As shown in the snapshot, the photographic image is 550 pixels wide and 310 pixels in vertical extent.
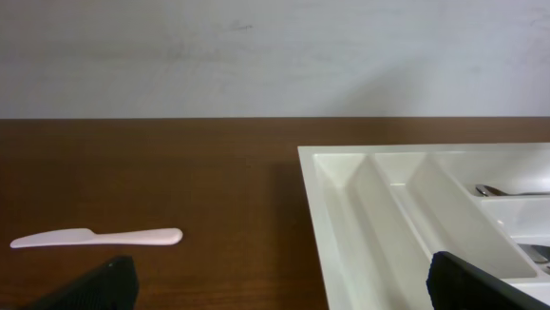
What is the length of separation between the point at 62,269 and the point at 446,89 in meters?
0.664

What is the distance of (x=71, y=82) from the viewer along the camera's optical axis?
0.570 metres

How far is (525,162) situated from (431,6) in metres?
0.301

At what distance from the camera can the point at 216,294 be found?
0.279m

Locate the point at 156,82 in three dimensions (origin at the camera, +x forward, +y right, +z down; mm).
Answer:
(575, -218, -133)

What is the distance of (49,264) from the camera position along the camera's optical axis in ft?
1.007

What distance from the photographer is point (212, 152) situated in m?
0.497

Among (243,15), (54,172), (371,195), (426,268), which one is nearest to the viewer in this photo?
(426,268)

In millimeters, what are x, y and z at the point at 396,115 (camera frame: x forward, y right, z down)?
(618, 246, -80)

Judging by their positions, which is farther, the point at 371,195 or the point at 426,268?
the point at 371,195

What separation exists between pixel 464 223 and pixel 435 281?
27.6cm

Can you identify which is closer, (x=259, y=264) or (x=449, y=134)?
(x=259, y=264)

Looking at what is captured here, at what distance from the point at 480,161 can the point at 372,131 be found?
0.191 metres

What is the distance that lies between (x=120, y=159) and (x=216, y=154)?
0.476 feet

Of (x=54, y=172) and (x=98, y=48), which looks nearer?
(x=54, y=172)

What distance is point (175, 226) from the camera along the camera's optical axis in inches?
13.86

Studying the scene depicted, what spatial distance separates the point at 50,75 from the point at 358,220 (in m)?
0.582

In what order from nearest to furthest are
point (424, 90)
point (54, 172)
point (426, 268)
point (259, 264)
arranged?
point (426, 268), point (259, 264), point (54, 172), point (424, 90)

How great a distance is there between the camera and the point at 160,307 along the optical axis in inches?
10.52

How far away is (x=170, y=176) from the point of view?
0.438 meters

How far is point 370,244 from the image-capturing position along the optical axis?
0.330m

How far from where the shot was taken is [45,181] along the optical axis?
1.406 ft

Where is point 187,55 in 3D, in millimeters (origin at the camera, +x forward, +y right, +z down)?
(555, -155, -176)
